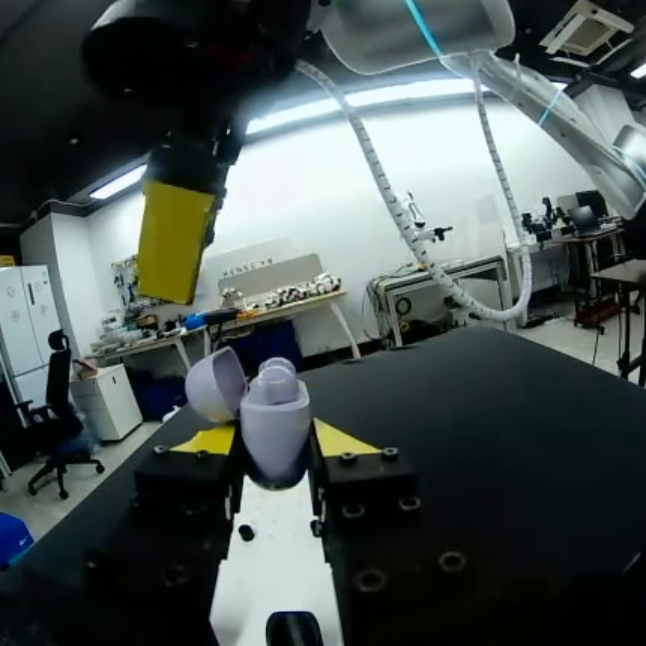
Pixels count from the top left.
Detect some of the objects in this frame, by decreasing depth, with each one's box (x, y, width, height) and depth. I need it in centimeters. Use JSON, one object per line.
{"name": "white drawer cabinet", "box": [71, 365, 72, 75], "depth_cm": 230.5}
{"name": "black office chair", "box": [18, 331, 87, 169], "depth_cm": 173.5}

